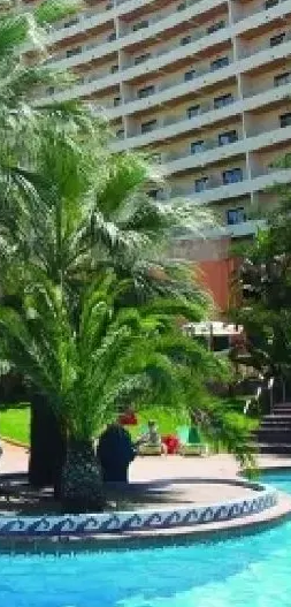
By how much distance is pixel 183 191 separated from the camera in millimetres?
62251

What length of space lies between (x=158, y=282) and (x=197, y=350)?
113 inches

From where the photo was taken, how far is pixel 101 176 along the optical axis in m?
15.1

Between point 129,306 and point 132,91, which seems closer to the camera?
point 129,306

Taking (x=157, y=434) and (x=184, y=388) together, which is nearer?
(x=184, y=388)

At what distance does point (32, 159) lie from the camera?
47.7 ft

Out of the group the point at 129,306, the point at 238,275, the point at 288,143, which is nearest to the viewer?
the point at 129,306

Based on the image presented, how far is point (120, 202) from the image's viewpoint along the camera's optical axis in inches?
603

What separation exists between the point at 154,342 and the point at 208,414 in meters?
1.45

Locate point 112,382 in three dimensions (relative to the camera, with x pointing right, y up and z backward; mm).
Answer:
(-462, -1102, -12954)

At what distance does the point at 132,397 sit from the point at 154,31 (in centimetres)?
5398

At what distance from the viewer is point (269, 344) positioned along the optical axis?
96.9 feet

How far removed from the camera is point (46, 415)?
16200 mm

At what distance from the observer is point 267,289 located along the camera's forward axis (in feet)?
104

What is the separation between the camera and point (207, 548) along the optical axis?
12.2 meters

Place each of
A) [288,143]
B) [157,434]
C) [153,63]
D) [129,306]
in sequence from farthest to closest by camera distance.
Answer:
[153,63], [288,143], [157,434], [129,306]

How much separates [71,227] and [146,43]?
54.8 metres

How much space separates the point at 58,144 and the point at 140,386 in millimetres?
3972

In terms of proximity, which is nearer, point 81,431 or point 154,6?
point 81,431

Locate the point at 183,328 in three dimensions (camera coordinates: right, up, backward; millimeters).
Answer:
(734, -488, -17940)

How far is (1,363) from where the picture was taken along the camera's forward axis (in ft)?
44.4

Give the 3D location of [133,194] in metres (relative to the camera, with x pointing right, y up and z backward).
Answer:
(-0.19, 1.84, -15.60)

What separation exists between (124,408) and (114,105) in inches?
2249
